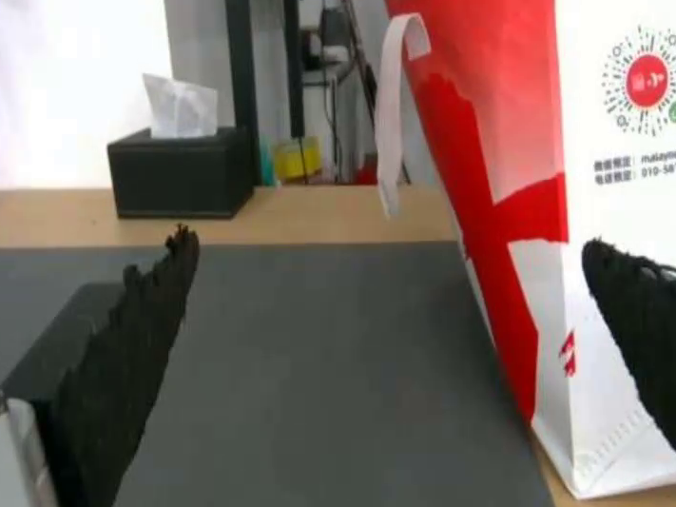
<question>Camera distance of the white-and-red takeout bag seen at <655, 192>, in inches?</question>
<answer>Approximately 10.1 in.</answer>
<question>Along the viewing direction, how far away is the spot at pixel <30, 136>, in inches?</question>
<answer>Approximately 37.3 in.</answer>
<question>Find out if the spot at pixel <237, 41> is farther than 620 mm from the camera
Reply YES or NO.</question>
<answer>YES.</answer>
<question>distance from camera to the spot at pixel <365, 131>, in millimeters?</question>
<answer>Approximately 3028 mm.</answer>
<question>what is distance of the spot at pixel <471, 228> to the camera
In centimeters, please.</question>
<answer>Approximately 33.0 cm.</answer>
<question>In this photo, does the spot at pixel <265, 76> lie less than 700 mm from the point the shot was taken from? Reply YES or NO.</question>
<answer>NO.</answer>
